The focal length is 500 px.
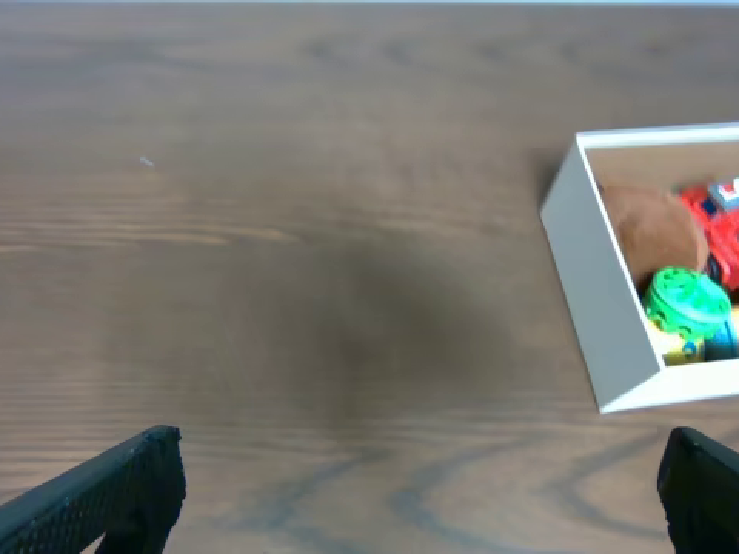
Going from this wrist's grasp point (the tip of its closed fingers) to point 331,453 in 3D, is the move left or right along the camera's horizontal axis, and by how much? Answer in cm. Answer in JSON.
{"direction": "left", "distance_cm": 3.4}

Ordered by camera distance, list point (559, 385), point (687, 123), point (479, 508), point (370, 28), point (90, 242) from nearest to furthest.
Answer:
point (479, 508), point (559, 385), point (90, 242), point (687, 123), point (370, 28)

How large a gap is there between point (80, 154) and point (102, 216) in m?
0.079

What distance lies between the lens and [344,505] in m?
0.343

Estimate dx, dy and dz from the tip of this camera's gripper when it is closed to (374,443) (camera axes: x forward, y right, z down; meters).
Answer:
(0.267, -0.003, 0.087)

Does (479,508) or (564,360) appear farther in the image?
(564,360)

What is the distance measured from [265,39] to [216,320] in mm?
341

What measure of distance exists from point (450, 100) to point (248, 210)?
9.44 inches

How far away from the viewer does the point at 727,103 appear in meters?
0.522

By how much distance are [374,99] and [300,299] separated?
0.239 m

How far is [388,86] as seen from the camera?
1.747 feet

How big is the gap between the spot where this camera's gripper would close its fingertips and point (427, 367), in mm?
297

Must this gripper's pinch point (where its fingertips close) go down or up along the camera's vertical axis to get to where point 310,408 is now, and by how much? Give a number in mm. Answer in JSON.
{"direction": "down", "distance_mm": 64}

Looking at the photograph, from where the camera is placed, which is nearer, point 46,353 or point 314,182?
point 46,353

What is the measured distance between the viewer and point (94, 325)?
0.410 m

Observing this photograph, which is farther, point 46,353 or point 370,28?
point 370,28

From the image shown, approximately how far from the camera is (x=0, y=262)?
1.439 ft

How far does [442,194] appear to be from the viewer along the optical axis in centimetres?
46.6

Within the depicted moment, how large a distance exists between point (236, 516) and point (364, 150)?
332 mm

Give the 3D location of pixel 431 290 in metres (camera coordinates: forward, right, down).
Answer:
(0.419, 0.053, 0.011)

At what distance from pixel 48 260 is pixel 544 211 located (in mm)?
427

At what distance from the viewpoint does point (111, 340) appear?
404 mm

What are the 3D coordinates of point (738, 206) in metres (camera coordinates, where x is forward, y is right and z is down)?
(0.370, 0.294, -0.056)

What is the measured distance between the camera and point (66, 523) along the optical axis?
0.233 ft

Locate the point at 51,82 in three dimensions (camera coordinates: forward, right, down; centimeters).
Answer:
(54.0, -32.3, -19.9)

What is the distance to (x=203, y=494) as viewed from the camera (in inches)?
13.76

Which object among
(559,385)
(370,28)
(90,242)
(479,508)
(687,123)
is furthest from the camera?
(370,28)
